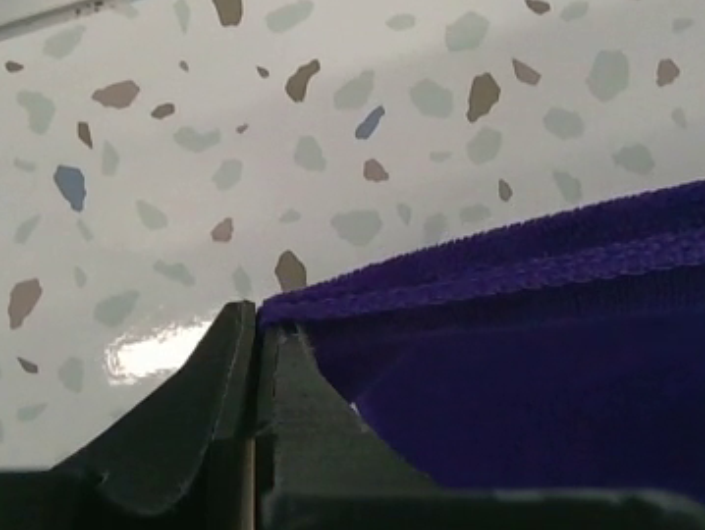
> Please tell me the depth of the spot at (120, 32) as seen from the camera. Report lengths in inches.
The spot at (120, 32) sits 12.6in from the camera.
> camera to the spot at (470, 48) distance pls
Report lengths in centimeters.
Relative to the camera, the spot at (470, 48) sits at a depth of 30.8cm.
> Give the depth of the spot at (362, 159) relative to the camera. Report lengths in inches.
Seen from the camera, the spot at (362, 159) lies at a depth of 12.2in.
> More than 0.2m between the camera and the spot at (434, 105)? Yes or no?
Yes
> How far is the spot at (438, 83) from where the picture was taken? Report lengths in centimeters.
From the viewpoint of this photo, the spot at (438, 83) is 30.9cm away.
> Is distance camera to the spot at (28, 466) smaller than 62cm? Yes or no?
Yes
